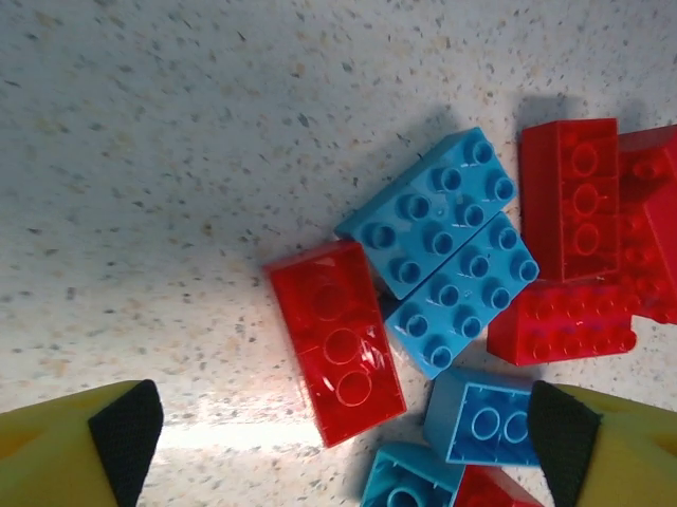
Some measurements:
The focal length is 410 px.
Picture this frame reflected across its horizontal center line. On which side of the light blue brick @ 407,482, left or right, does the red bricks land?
Right
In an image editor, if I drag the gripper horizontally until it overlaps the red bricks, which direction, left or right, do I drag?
Right
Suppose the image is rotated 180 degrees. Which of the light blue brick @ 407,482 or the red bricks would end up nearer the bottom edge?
The red bricks
